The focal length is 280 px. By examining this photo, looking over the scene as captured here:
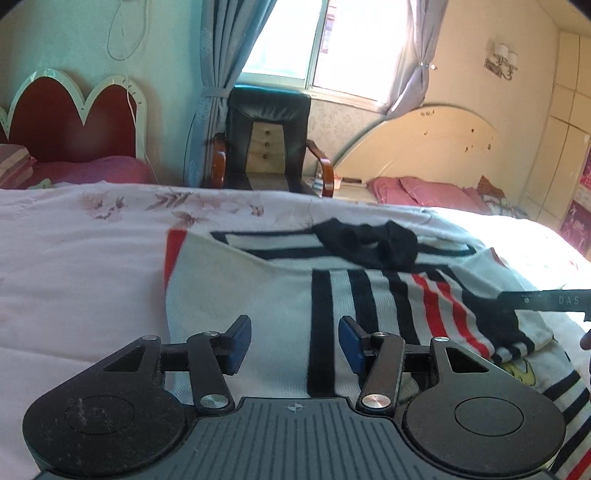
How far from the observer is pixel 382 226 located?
39.6cm

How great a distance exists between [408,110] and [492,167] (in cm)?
106.5

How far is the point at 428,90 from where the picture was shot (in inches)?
55.83

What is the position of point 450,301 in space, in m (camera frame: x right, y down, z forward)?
(0.162, 0.046, 0.257)

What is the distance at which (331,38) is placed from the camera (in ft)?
4.027

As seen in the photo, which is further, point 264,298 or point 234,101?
point 234,101

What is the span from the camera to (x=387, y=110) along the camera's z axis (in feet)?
4.983

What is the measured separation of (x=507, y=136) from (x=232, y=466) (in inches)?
107.47

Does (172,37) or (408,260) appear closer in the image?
(408,260)

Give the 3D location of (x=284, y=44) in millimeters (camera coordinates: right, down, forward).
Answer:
(-66, -1191, 1213)

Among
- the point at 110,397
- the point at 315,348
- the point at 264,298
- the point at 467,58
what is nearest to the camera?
the point at 110,397

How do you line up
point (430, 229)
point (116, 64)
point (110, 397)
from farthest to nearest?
point (116, 64) > point (430, 229) > point (110, 397)

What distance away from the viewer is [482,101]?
1.504 m

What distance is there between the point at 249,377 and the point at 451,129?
2083 mm

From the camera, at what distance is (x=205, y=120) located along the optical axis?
47.85 inches

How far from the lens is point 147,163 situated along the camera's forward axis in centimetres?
134.1

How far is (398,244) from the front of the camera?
1.168 feet

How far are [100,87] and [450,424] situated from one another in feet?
5.592

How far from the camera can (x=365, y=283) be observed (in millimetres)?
259

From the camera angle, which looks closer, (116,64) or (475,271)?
(475,271)

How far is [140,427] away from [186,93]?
158.1cm

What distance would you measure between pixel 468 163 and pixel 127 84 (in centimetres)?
235.5

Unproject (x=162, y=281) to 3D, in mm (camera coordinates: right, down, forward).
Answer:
(-120, 22, 230)
